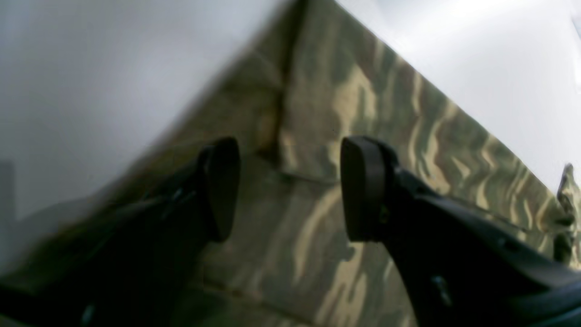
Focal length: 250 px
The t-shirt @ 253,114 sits 13.7 centimetres from the camera.
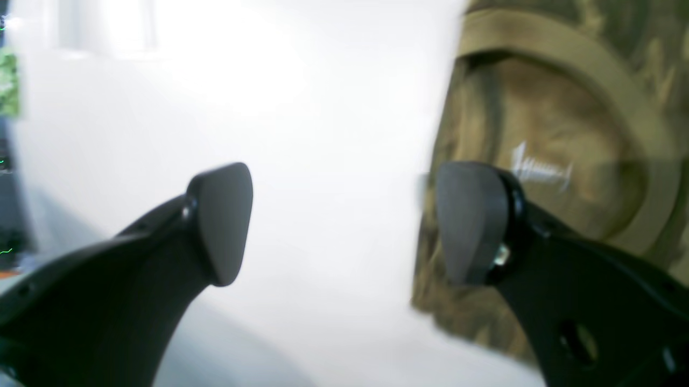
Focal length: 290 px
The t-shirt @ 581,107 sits 16.9 centimetres from the camera.
